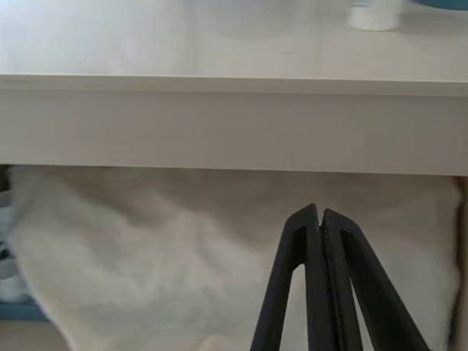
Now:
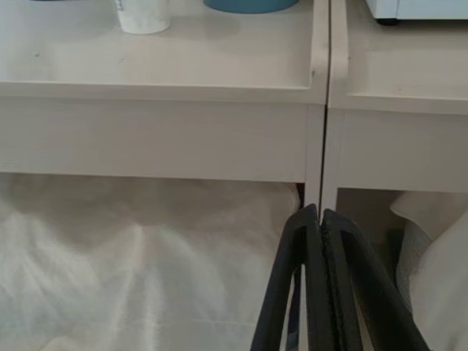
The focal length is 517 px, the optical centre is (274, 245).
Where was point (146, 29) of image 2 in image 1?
[382, 26]
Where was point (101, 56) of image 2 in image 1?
[353, 52]
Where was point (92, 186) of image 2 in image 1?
[250, 184]
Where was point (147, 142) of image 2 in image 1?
[402, 138]
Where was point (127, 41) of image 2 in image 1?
[366, 37]
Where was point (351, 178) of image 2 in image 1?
out of view
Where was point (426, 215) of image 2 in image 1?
out of view
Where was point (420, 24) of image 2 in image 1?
out of view
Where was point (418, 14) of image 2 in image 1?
out of view
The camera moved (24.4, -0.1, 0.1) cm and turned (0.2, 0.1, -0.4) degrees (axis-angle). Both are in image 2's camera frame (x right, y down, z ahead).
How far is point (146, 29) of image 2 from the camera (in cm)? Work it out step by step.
Same point in image 1: (382, 26)
Lens distortion: small
Without the rotation = (382, 26) rotated by (-0.2, -0.1, 0.4) degrees = (382, 29)
Shift in x = 382 - 146 = 236 px
Pixels from centre = 382 - 274 = 108 px
Depth = (focal length * move right - pixels from centre * move ahead) / shift = (517 * 24.4 - 108 * 0.1) / 236 = (12614.8 - 10.8) / 236 = 12604 / 236 = 53.4 cm
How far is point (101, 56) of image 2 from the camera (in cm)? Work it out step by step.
Same point in image 1: (353, 52)
Lens distortion: small
Without the rotation = (353, 52) rotated by (-0.2, -0.1, 0.4) degrees = (353, 55)
Shift in x = 353 - 101 = 252 px
Pixels from centre = 353 - 274 = 79 px
Depth = (focal length * move right - pixels from centre * move ahead) / shift = (517 * 24.4 - 79 * 0.1) / 252 = (12614.8 - 7.9) / 252 = 12606.9 / 252 = 50.0 cm
